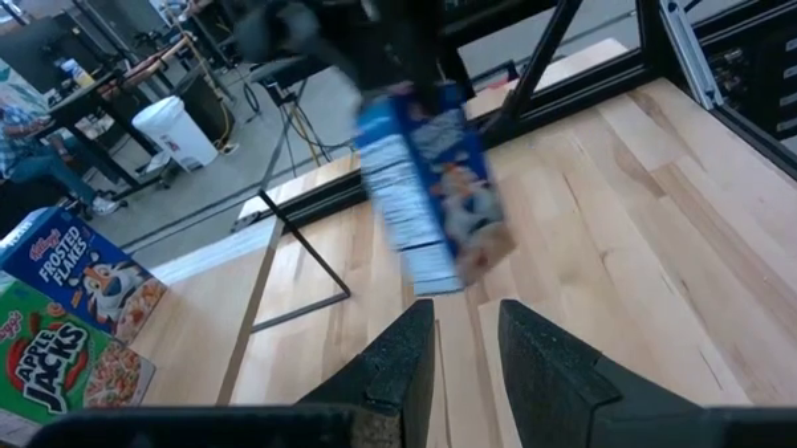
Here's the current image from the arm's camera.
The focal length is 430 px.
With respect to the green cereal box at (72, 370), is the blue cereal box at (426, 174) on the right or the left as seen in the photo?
right
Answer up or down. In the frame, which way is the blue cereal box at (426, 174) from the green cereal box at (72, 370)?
up
